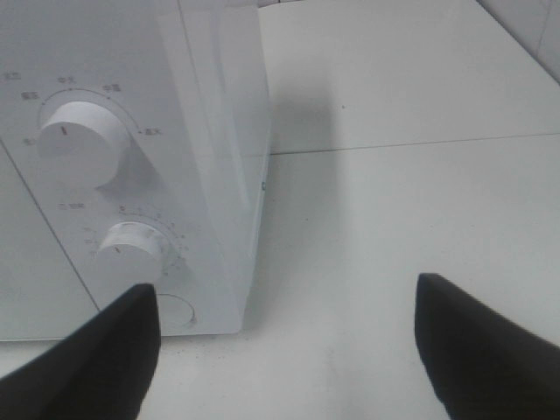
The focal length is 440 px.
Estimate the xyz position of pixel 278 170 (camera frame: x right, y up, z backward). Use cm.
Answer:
(-0.2, 2.5, -45.5)

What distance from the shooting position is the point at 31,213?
0.240m

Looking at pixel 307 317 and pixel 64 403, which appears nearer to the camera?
pixel 64 403

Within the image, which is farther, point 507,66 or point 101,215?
point 507,66

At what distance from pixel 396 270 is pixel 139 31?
25.7cm

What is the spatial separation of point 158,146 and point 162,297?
0.376 ft

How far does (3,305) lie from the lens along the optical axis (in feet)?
0.956

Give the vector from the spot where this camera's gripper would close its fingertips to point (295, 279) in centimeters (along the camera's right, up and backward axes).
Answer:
(1.1, -3.6, -22.8)

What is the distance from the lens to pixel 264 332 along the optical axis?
12.50 inches

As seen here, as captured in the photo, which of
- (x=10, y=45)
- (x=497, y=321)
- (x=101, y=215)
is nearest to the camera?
(x=497, y=321)

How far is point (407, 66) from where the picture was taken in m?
0.594

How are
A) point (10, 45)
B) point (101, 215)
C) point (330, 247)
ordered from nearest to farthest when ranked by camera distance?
point (10, 45) → point (101, 215) → point (330, 247)

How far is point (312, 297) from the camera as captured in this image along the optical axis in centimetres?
33.3

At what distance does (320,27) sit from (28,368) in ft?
2.386

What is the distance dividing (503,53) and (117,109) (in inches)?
22.15

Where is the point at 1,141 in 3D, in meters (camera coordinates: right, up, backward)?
(-0.133, 0.025, -0.211)

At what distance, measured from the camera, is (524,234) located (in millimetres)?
362

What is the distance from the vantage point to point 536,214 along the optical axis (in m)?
0.378

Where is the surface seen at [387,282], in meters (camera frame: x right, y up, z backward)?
(0.082, -0.067, -0.337)

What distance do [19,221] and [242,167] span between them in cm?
13.8

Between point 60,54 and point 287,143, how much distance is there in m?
0.323

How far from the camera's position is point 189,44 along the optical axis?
8.09 inches

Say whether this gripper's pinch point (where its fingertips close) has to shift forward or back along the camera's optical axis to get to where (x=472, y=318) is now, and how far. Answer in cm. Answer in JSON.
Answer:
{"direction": "back", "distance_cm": 2.8}

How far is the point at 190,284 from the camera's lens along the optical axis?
10.71 inches

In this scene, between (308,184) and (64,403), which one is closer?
(64,403)

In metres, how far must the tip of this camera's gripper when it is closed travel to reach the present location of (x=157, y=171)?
0.123

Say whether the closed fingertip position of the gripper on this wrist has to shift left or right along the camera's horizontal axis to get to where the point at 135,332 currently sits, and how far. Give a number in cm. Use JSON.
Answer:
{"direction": "left", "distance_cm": 3.3}
